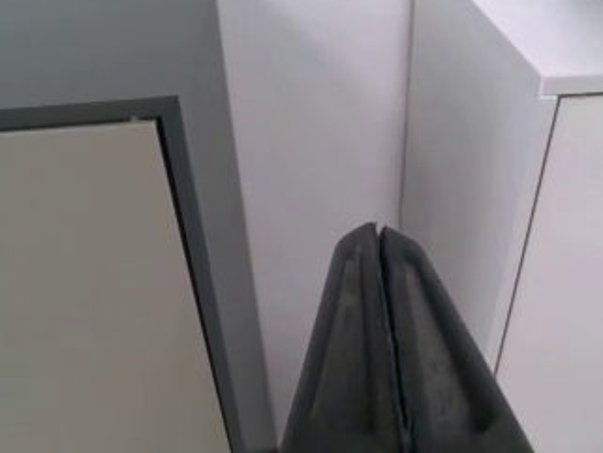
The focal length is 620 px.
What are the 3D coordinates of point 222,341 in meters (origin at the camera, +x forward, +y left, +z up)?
(0.426, 0.055, -0.079)

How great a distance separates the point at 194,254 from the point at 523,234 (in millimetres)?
201

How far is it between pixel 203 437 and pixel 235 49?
0.369 m

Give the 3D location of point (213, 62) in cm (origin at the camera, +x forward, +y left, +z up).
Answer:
(50.5, 7.0, 12.8)

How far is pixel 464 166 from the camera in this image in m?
0.471

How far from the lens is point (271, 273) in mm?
814

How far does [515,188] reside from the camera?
1.208ft

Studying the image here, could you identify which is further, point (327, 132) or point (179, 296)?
point (327, 132)

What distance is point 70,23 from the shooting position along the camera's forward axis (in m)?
0.427

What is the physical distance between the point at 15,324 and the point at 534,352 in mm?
361

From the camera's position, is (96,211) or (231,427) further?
(231,427)

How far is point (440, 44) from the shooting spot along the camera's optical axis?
1.710 feet

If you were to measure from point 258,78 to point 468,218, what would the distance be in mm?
289

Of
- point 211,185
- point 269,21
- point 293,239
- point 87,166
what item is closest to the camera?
point 87,166

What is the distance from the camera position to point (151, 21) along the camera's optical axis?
1.384ft

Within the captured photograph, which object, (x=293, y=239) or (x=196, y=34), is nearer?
(x=196, y=34)

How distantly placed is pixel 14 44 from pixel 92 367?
21.6cm

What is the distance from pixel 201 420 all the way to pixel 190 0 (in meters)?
0.312

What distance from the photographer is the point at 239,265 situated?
0.582 meters

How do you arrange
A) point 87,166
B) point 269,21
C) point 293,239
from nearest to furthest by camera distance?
point 87,166 < point 269,21 < point 293,239

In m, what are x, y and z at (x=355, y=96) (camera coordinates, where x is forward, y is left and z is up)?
(0.667, -0.057, 0.135)

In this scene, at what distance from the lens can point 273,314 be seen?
862 millimetres

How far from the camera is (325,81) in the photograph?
0.656 metres
